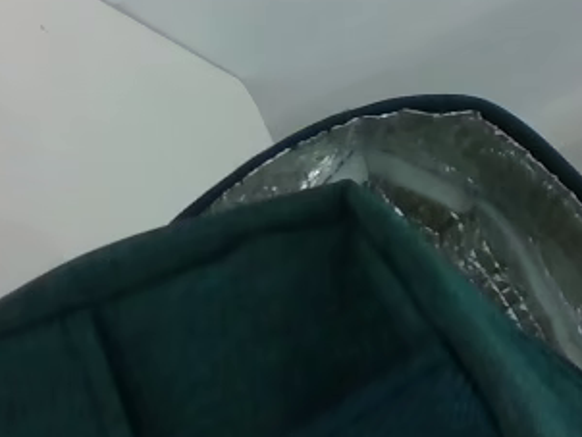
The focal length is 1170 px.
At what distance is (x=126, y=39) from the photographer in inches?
25.89

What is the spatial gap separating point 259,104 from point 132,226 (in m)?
0.36

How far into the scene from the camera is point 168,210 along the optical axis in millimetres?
600

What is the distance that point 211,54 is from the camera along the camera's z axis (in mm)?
776

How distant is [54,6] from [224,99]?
213 mm

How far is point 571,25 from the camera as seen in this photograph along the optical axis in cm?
101.2

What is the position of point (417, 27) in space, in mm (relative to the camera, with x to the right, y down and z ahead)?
(94, -142, 869)

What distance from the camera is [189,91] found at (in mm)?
724

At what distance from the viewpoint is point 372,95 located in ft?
3.22

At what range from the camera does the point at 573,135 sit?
1.43 m

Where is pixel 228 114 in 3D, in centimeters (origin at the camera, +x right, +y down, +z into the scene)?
(-4.1, -6.9, 77.7)

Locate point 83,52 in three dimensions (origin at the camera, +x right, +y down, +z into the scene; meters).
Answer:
(-0.103, -0.083, 0.591)

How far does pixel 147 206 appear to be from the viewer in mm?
575

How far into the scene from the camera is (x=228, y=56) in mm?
787
